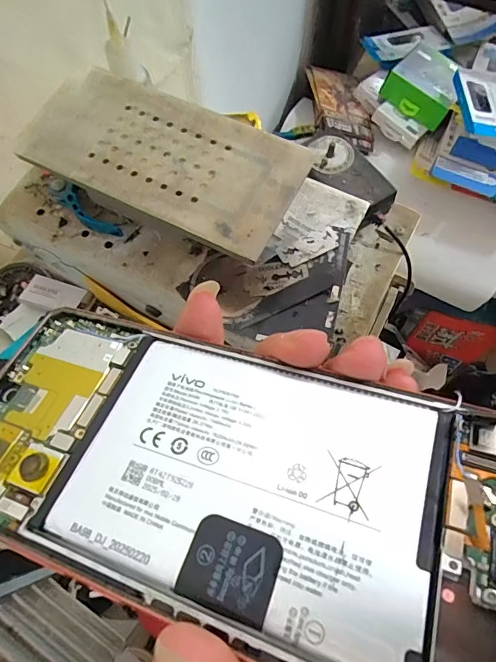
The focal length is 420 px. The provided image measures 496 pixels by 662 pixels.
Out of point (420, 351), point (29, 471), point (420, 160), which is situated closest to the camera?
point (29, 471)

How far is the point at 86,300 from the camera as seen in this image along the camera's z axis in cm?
34.2

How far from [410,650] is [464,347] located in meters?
1.20

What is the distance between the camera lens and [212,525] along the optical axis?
0.349 feet

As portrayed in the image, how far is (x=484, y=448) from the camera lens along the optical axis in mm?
111

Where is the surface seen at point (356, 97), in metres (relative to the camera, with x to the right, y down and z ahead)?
(0.238, -0.510, 0.920)

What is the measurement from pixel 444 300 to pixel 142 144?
33.56 inches

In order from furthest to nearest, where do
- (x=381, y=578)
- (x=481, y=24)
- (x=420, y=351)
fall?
(x=420, y=351), (x=481, y=24), (x=381, y=578)

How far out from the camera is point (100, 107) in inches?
10.37

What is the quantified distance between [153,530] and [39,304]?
0.927 feet

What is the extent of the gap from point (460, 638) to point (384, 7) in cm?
131.8

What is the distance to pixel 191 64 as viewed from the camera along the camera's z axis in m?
0.58

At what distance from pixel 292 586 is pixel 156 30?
0.59 m

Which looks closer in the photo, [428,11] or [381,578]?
[381,578]

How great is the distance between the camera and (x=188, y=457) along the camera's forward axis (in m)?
0.12

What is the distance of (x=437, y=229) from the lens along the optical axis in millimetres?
868

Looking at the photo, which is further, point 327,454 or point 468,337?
point 468,337

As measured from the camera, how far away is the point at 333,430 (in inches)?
4.68

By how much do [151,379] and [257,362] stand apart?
0.115 feet

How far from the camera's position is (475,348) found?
1.14 m

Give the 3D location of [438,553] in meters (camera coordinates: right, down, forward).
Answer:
(0.044, 0.052, 0.098)

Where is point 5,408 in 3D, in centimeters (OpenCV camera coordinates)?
(-8.1, 2.6, 14.0)
